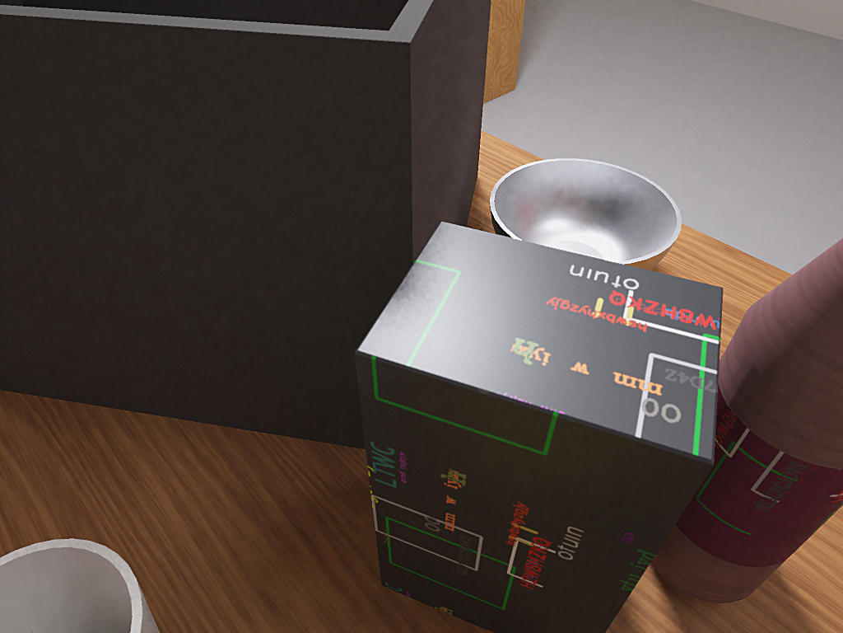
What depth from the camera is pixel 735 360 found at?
0.664ft

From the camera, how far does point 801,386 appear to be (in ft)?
0.586

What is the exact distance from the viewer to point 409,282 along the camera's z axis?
18.1 cm

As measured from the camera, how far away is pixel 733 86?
2235mm

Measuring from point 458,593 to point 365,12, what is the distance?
40.6 centimetres

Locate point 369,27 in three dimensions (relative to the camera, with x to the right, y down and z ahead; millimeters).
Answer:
(-40, -224, 454)

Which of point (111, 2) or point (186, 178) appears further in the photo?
point (111, 2)

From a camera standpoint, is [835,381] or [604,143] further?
[604,143]

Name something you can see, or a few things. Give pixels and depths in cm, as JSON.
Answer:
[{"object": "bowl", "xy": [587, 210], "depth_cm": 46.3}]

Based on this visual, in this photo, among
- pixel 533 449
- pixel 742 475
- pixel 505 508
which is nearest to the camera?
pixel 533 449

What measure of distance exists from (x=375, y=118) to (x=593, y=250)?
11.81 inches

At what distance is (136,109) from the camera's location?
7.99 inches

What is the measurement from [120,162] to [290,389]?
5.24 inches

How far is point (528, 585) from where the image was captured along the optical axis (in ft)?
0.706

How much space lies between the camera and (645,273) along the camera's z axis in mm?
185

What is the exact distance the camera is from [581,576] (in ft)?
0.641

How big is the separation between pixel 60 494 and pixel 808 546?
1.250 feet

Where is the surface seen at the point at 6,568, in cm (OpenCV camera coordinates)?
(-14.1, 8.5, 19.9)
